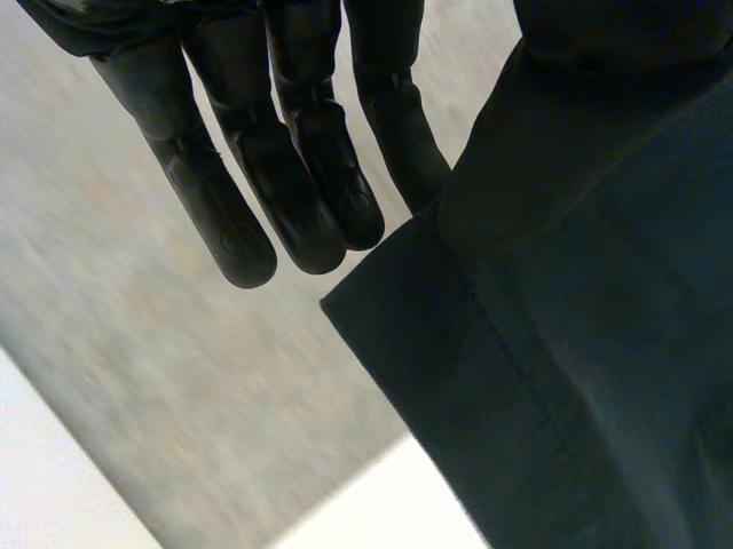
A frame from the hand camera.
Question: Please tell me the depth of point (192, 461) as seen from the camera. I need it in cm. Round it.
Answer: Around 67 cm.

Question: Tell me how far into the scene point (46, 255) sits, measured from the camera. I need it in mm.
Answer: Point (46, 255) sits about 629 mm away.

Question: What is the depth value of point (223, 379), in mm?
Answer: Somewhere near 680 mm.

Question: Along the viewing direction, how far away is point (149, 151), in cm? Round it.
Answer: Approximately 66 cm.

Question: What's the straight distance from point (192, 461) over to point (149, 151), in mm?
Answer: ~467 mm

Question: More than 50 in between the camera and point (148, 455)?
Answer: No.

